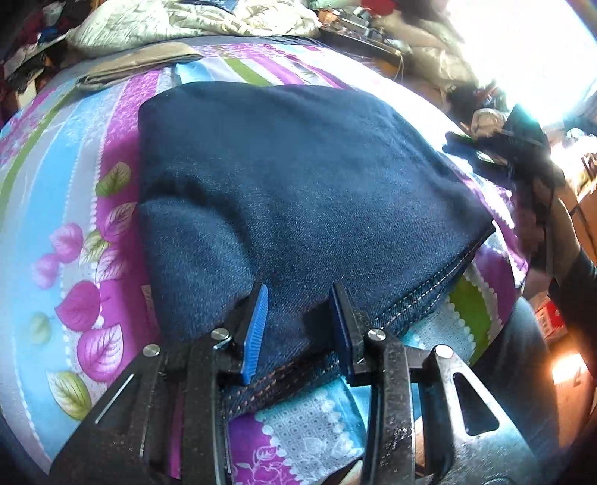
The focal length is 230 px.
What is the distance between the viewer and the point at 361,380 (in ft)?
0.210

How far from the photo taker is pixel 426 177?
18.9 cm

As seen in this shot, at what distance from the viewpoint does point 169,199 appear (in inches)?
5.43

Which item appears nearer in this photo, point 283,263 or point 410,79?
point 283,263

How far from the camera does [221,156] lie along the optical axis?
161 millimetres

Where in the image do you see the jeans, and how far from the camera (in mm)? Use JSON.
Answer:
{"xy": [298, 179], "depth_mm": 160}

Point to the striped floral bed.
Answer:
(67, 208)

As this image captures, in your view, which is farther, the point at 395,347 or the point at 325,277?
the point at 325,277

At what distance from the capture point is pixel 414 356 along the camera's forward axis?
0.223 feet

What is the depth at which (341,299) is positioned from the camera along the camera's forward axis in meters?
0.100

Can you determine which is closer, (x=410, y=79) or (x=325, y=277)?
(x=325, y=277)

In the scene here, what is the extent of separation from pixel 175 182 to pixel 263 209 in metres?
0.068

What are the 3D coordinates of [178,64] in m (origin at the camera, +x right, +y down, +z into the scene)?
(-0.273, -0.410, 0.364)

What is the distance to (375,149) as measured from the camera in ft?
0.643

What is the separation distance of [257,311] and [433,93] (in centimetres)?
160.2

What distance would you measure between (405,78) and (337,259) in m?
1.640

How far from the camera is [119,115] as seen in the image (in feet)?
0.728

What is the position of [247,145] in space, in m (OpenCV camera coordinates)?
(-0.039, -0.076, 0.171)

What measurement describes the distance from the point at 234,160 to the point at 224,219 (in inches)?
2.11
